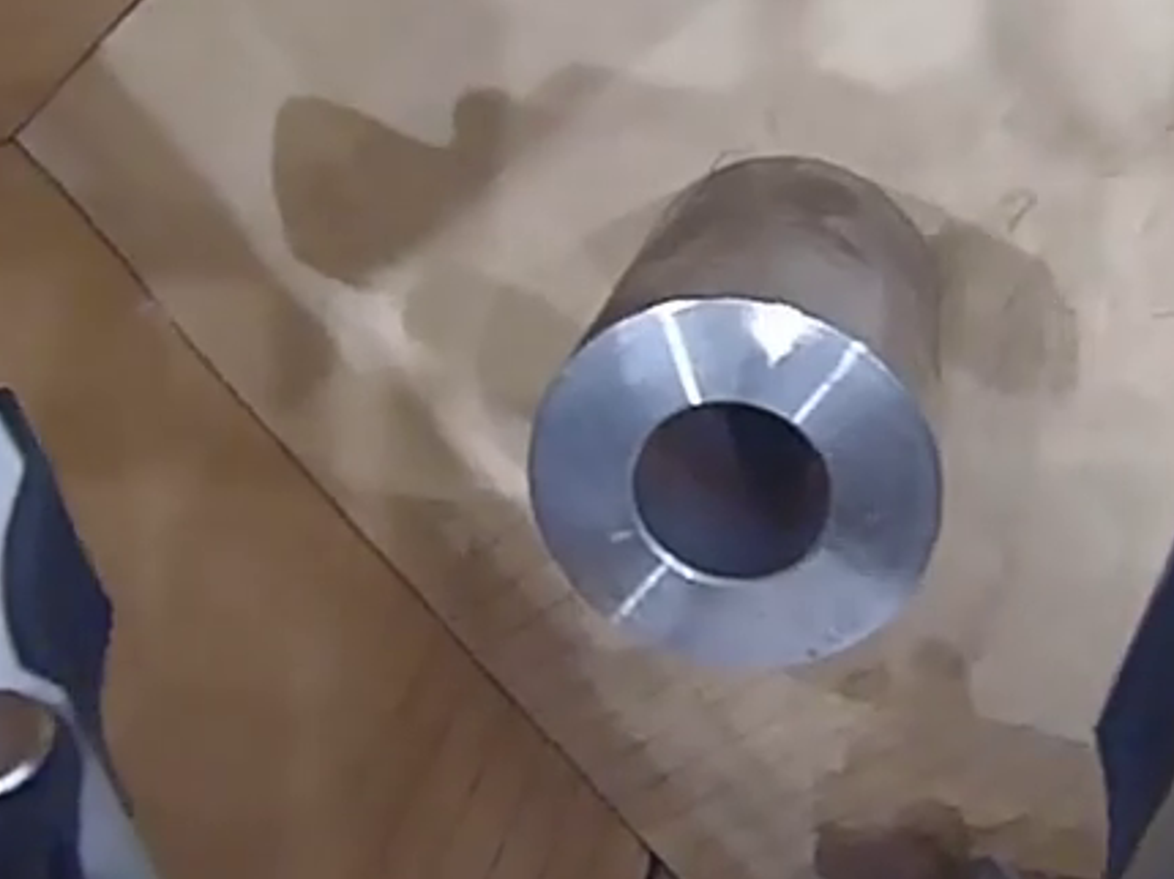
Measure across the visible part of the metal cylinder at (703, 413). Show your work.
Physical size ≈ 3.6 cm
Edges: (539, 413), (926, 413)
Apparent size = 926 − 539 = 387 px
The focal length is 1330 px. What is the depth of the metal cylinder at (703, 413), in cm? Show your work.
Depth = focal length × physical size / apparent size = 1330 × 3.6 / 387 = 12.4 cm
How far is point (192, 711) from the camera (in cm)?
15.2
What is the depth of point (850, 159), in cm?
16.1
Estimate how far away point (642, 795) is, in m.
0.200
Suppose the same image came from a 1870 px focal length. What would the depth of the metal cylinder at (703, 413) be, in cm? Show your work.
Depth = focal length × physical size / apparent size = 1870 × 3.6 / 387 = 17.4 cm
